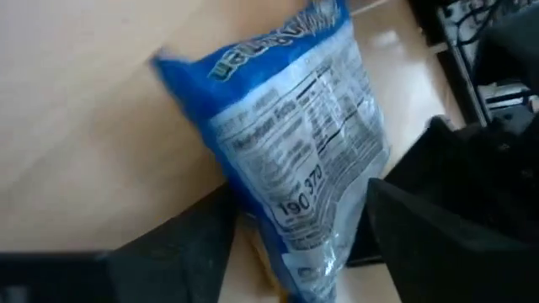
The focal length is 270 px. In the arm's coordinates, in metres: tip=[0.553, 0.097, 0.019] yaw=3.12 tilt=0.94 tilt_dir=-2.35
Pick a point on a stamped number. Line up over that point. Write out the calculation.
Stamped number: at (304, 200)
Spot straight below the gripper: (258, 201)
Offset right in the image ≈ -0.009 m, after correcting for the viewing angle (in raw pixels, the point is right of the landing spot)
Offset up in the image ≈ -0.003 m
Image right, in the arm's axes = (cos(yaw), sin(yaw)) = (cos(3.12), sin(3.12)) = (-1.000, 0.022)
Image up, in the arm's axes = (-sin(yaw), cos(yaw)) = (-0.022, -1.000)
Move = offset right × image right + offset up × image up = -0.009 × (-1.000, 0.022) + (-0.003) × (-0.022, -1.000) = (0.009, 0.003) m
Goal = tip + move = (0.553, 0.097) + (0.009, 0.003) = (0.562, 0.100) m
Distance to move = √(0.009² + 0.003²) = 0.009 m
Lined up before the move (within 0.02 m)? 0.009 < 0.02, so yes
